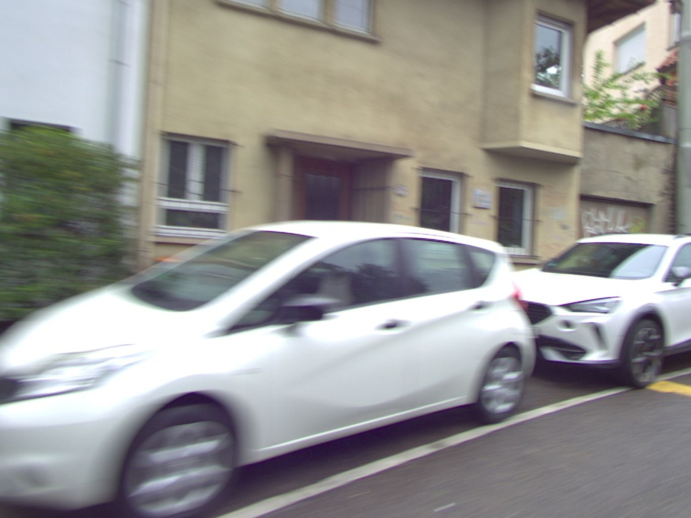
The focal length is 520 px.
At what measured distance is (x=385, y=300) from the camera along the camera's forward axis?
504 cm

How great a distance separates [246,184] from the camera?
7573 mm

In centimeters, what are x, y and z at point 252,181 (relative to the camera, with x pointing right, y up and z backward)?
(-137, 110, -762)

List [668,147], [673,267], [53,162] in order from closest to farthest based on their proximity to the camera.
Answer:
[53,162] < [673,267] < [668,147]

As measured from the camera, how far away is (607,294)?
16.8 feet

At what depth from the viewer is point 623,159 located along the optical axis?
11.3 m

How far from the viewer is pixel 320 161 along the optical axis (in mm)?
8392

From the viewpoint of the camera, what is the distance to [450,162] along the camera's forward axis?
8961 millimetres

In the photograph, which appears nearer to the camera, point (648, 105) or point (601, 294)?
point (601, 294)

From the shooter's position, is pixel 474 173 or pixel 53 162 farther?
pixel 474 173

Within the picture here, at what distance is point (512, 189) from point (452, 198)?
9.22ft

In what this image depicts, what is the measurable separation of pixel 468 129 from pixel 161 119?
513 centimetres

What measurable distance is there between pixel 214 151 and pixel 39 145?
2810 mm

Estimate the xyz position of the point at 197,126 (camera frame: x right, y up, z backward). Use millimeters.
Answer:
(-2082, 1787, -7243)

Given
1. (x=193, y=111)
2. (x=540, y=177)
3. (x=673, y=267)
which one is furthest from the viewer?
(x=540, y=177)

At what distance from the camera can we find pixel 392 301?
4.95m

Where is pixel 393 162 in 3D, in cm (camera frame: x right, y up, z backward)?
(75, 146, -810)

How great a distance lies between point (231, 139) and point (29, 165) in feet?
9.58

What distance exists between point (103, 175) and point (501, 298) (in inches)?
158

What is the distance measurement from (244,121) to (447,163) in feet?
11.6

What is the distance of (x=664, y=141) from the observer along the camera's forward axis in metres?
11.8

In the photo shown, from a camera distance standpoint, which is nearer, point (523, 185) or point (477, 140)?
point (477, 140)

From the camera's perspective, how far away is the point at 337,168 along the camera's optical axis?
8540mm
